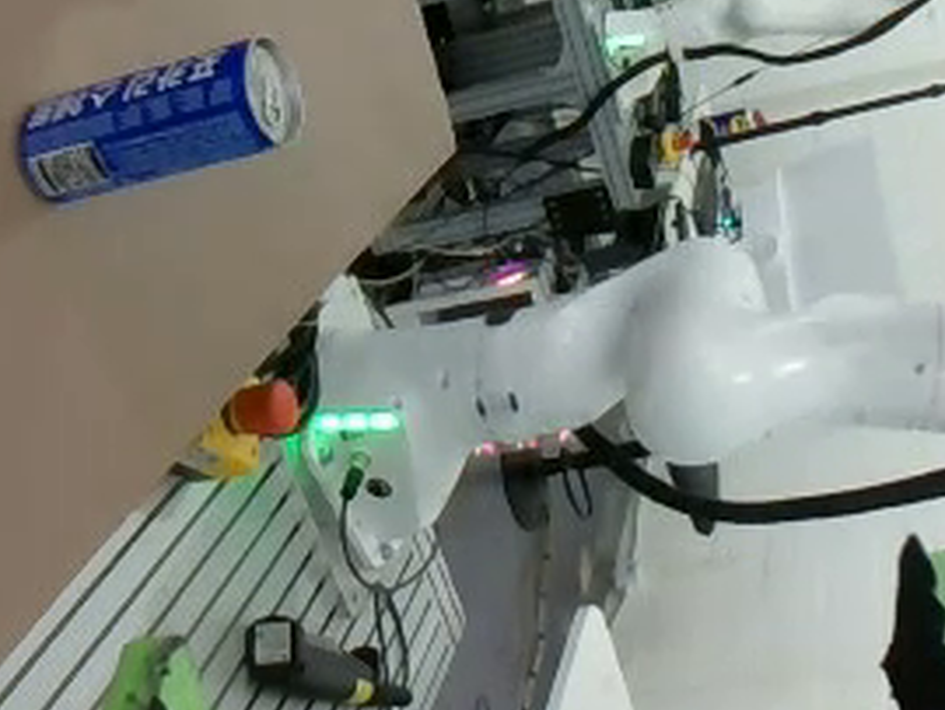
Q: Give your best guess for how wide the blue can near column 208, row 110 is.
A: Around 2.0 inches across.
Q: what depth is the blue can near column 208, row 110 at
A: Somewhere near 21.5 inches.
